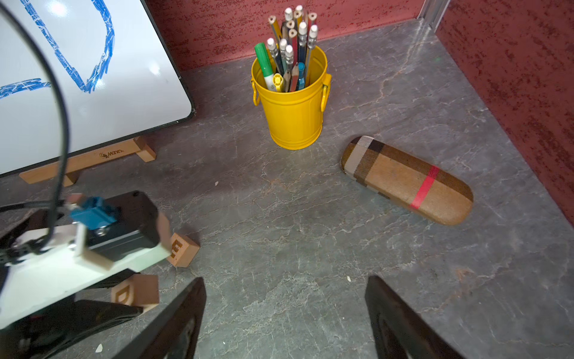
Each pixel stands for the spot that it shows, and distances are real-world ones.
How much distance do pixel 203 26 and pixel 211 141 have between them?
23.7 cm

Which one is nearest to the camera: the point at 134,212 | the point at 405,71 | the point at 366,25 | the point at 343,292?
the point at 134,212

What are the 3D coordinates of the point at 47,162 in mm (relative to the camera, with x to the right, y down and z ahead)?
(-390, -20, 333)

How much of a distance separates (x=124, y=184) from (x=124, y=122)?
10.5 centimetres

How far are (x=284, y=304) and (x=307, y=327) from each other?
0.114ft

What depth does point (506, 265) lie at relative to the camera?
0.766 ft

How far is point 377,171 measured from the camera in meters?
0.27

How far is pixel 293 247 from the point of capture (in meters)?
0.27

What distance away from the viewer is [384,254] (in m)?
0.26

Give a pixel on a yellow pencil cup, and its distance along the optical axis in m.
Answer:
(291,102), 0.247 m

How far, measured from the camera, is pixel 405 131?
0.32m

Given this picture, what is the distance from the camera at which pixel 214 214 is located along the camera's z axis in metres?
0.31

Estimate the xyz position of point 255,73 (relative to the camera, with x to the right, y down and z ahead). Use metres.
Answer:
(-0.037, -0.126, 0.268)

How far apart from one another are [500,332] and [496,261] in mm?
68

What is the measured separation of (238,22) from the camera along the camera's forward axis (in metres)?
0.42

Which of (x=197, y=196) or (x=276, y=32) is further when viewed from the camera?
(x=197, y=196)

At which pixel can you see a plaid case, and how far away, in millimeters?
[407,180], 253 millimeters

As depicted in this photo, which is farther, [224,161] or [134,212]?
[224,161]

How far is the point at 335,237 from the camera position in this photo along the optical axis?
272 millimetres
